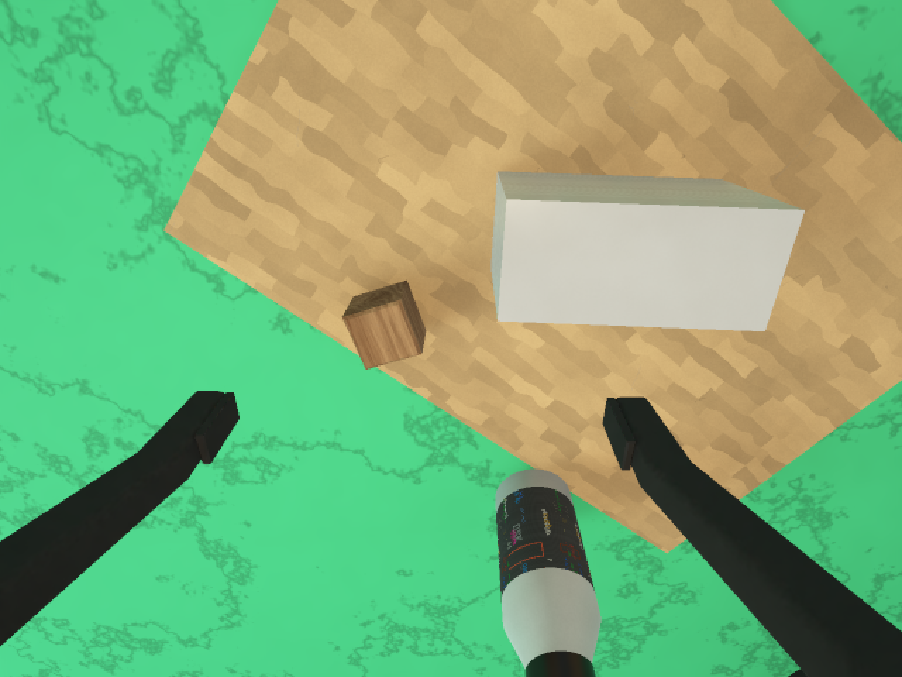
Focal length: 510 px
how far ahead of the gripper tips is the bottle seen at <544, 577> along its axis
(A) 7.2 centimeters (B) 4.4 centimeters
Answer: (B)
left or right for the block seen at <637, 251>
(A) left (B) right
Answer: (B)
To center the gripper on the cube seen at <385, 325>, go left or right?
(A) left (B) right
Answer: (A)
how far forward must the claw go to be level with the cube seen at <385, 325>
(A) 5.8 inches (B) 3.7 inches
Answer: (B)
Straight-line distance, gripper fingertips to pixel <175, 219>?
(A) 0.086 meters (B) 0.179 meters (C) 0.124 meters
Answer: (B)
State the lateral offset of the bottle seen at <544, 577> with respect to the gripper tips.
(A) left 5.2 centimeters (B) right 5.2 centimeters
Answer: (B)
